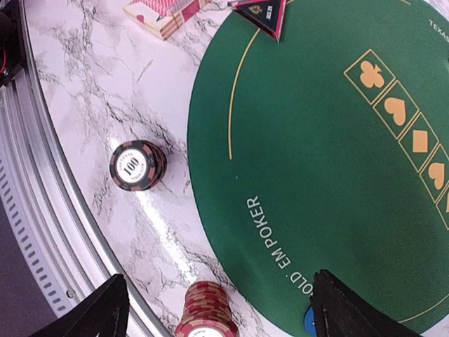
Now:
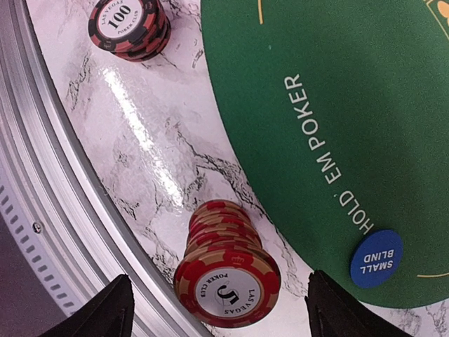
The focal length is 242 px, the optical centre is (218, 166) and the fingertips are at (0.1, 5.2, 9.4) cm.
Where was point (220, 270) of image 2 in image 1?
[200, 329]
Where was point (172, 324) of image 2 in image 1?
out of view
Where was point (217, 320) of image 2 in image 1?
out of view
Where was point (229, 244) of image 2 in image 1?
[206, 314]
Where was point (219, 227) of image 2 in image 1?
[203, 302]
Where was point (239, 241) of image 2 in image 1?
[213, 312]
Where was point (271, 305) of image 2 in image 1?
out of view
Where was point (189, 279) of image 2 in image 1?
[183, 333]
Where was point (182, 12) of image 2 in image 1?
[174, 148]
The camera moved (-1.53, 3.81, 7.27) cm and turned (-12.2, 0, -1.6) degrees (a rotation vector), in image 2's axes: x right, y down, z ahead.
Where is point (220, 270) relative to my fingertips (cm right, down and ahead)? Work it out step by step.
Match in image 1: (200, 329)
Lens distortion: too large to triangulate
Depth ~ 8.4 cm
Right of the camera ~ 0.1 cm
Down from the camera ~ 3.9 cm
From the fingertips = (right, down, depth) - fingertips = (0.1, 3.9, 8.4) - (0.1, 5.2, 9.4) = (0.0, -1.3, -1.0) cm
Between the fingers? maybe
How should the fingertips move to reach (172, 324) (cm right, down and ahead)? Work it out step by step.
Match in image 1: out of view, so can't triangulate
Depth ~ 16.9 cm
Right of the camera ~ -3.8 cm
Down from the camera ~ 13.0 cm
From the fingertips = (right, down, depth) - fingertips = (-3.8, 13.0, 16.9) - (0.1, 5.2, 9.4) = (-3.9, 7.8, 7.5) cm
Between the fingers? no
